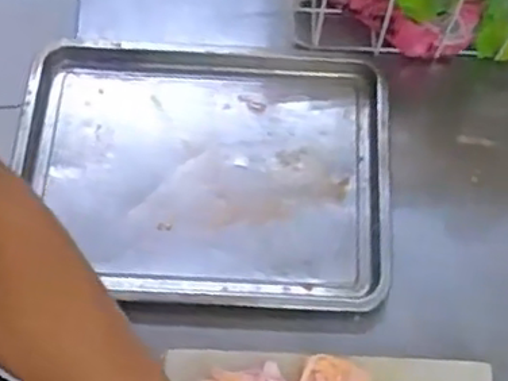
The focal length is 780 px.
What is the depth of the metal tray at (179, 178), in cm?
67.9
